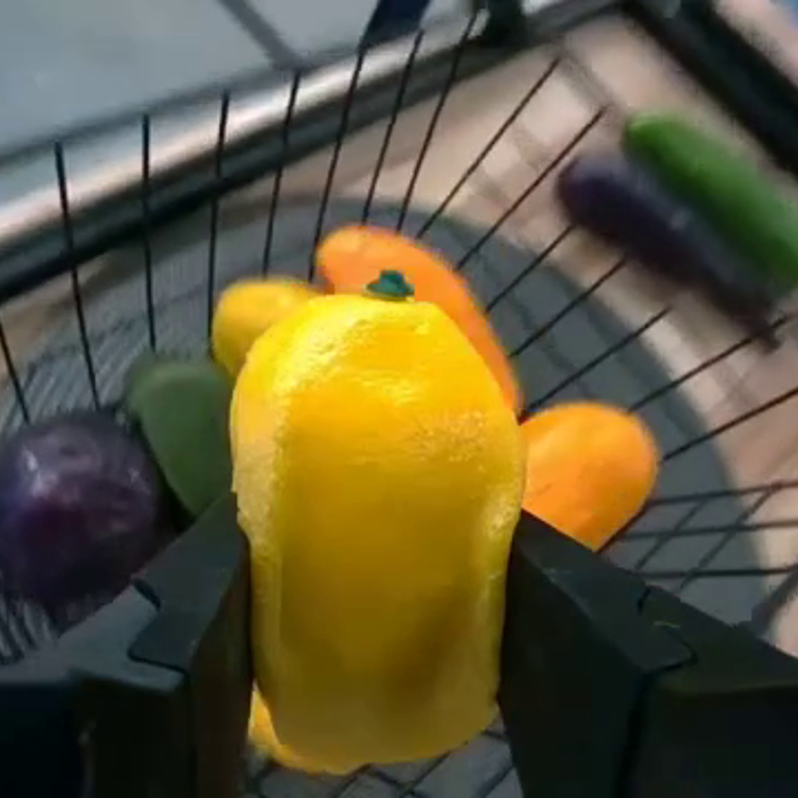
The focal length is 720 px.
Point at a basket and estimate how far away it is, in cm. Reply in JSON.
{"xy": [147, 251], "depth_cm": 30.7}
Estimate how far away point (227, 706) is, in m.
0.074
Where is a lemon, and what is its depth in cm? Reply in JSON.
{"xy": [375, 431], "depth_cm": 8.4}
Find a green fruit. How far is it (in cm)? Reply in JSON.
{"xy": [774, 231], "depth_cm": 43.2}
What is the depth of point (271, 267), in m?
0.350
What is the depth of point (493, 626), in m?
0.088
